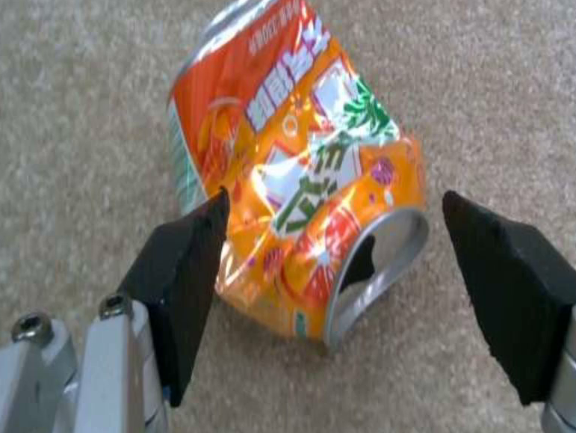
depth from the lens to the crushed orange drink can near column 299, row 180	5 inches.
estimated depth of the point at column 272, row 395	6 inches.
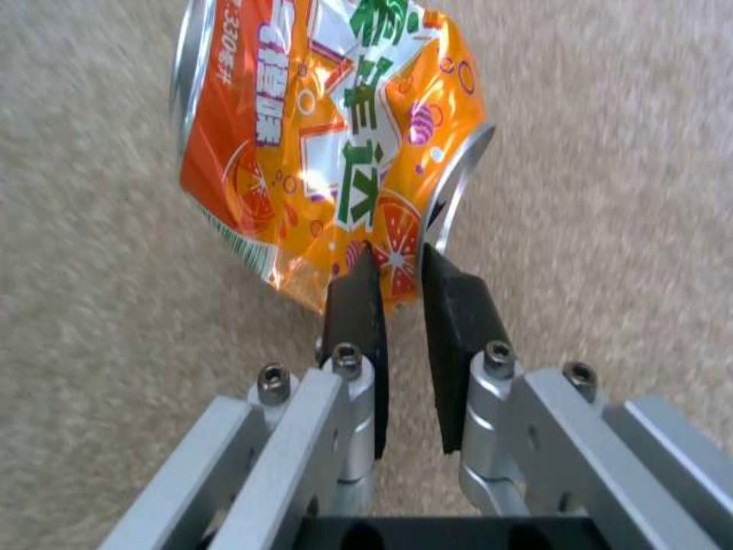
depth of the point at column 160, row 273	7 inches.
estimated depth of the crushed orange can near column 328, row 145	5 inches.
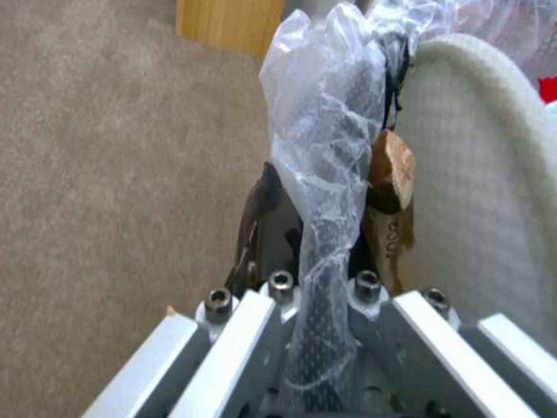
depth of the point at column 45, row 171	19 inches.
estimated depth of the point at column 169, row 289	18 inches.
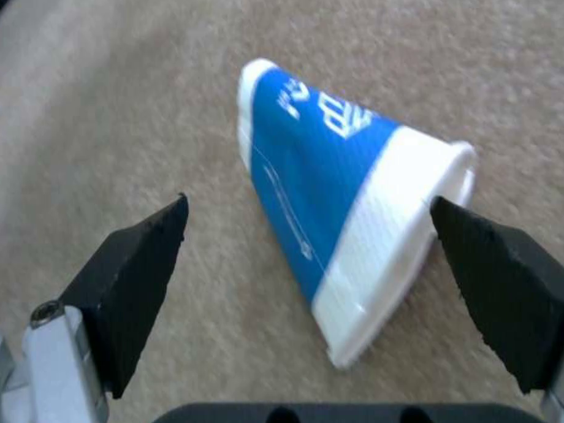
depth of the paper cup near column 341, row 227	5 inches.
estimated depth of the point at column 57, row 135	17 inches.
